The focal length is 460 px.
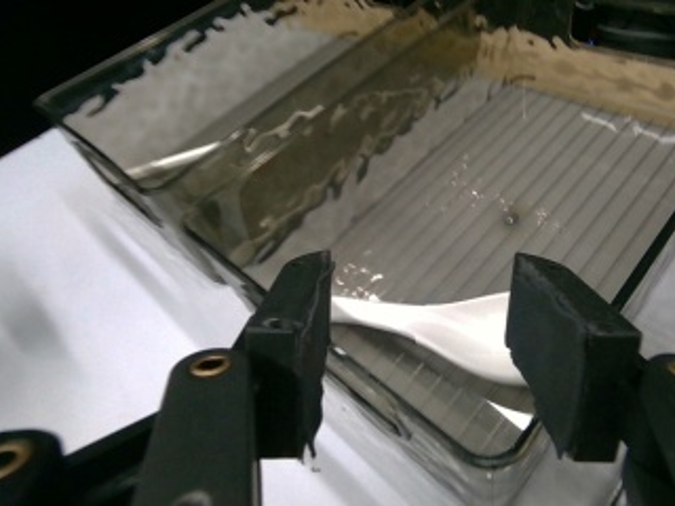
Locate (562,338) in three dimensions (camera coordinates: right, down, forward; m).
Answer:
(0.038, 0.014, 0.074)

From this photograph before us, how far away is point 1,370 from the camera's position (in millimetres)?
274

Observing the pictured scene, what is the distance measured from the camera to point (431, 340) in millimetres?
198

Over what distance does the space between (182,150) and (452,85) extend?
209mm

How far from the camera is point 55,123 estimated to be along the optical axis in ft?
0.940

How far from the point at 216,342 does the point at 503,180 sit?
0.184 meters

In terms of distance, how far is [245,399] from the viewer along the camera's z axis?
0.062 metres

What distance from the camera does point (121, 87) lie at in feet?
1.066

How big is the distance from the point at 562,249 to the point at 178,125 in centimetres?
28.9

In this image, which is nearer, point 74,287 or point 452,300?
point 452,300

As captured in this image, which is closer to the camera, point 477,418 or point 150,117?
point 477,418

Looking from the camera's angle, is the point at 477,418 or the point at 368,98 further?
the point at 368,98

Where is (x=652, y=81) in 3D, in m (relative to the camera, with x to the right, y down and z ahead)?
(0.186, -0.102, 0.254)

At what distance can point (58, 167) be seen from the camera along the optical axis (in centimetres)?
40.2

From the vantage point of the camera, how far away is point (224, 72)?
0.373m

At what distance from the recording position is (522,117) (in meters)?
0.294

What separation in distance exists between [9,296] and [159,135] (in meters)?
0.146
